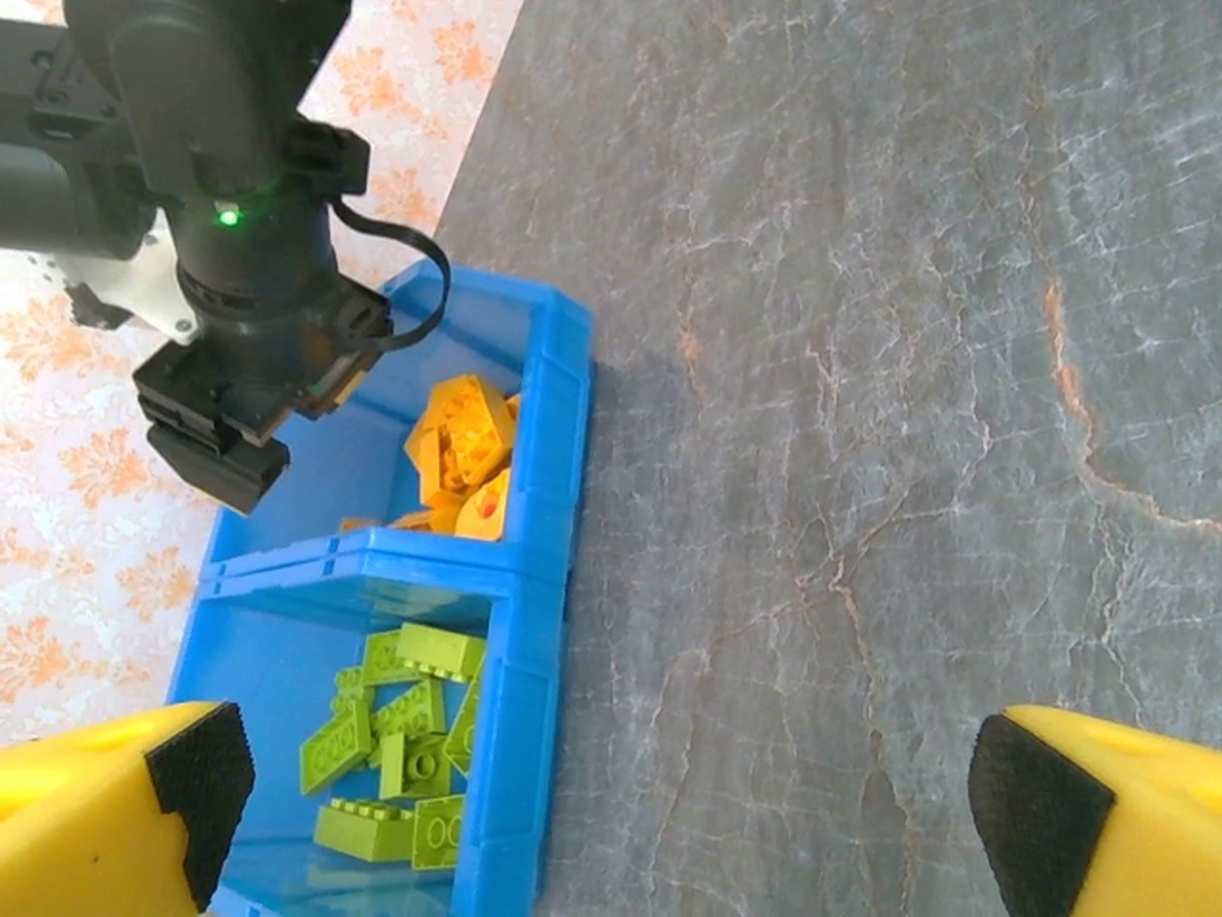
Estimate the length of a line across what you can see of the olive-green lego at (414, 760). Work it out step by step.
Actual size ≈ 2.9 cm
Edge pixels: (414, 740), (414, 797)
Apparent size = 797 - 740 = 57 px
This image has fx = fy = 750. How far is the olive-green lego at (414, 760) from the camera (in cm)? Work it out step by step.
Depth = focal length * actual size / apparent size = 750 * 2.9 / 57 = 38.2 cm
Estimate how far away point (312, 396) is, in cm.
33.1
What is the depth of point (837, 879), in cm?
25.6
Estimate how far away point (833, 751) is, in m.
0.271
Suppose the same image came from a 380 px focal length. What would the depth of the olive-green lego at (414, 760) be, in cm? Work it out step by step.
Depth = focal length * actual size / apparent size = 380 * 2.9 / 57 = 19.3 cm
